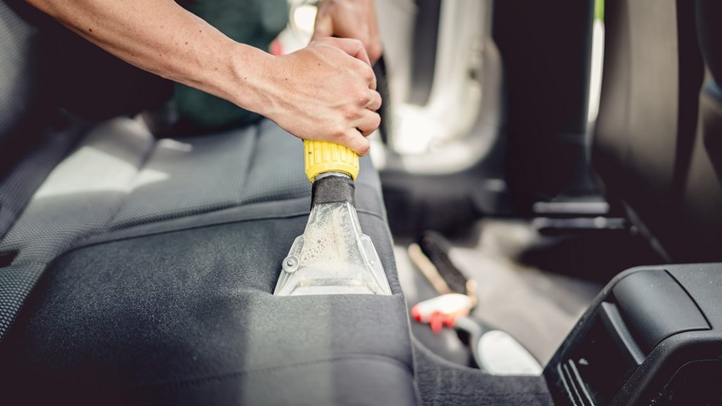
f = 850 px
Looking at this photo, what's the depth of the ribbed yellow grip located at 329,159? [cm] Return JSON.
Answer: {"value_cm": 85.8}
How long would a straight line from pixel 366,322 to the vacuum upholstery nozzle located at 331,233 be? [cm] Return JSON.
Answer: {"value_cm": 12.0}
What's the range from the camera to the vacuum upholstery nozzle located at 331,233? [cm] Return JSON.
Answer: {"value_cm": 82.2}
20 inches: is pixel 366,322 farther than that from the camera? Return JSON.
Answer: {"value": true}
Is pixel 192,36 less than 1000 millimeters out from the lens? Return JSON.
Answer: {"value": true}
